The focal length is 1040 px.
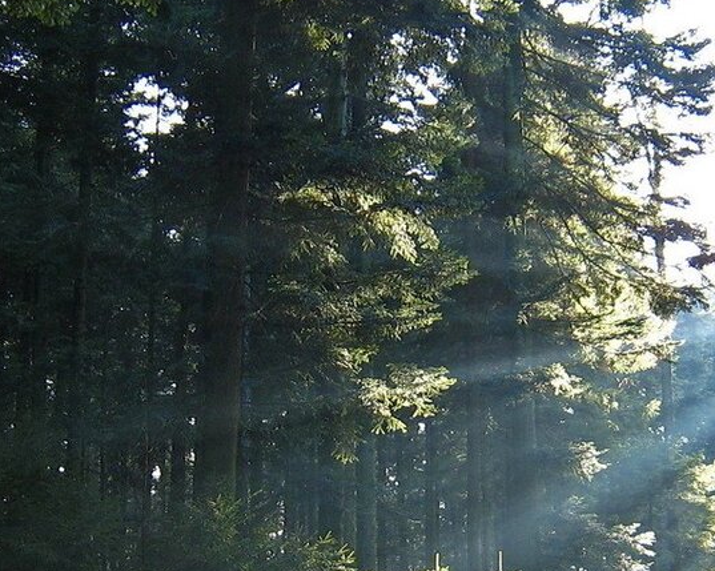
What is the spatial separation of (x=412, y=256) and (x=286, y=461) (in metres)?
12.4

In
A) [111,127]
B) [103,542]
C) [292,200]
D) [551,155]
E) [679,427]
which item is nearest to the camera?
[103,542]

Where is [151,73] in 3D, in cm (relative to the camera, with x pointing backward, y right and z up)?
(-1893, -364, 371)

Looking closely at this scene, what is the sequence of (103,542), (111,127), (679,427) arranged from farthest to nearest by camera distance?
1. (679,427)
2. (111,127)
3. (103,542)

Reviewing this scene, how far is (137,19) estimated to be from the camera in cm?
2018

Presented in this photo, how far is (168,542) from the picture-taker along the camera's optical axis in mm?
13798

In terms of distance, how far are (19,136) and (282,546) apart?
662 inches

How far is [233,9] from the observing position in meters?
16.8

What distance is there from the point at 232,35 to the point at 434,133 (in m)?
3.62

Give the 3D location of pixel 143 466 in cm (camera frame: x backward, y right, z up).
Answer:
(-2955, -614, -521)

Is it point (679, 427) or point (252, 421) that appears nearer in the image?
point (252, 421)

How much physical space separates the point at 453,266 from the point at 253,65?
4697mm

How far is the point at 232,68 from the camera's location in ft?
54.3

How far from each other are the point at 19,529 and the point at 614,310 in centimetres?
1493

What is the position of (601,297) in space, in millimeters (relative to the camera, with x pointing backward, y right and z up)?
(-22673, 5346, -281)

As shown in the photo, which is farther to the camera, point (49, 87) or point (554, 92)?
point (554, 92)

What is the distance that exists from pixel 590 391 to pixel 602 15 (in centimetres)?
1086

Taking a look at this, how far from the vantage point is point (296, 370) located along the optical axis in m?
18.3

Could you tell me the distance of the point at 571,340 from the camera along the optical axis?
23.1m

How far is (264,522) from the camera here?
14766 mm

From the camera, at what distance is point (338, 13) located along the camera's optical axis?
1672 centimetres

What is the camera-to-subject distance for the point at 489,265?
22573 mm

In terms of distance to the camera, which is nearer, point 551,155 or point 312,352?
point 312,352
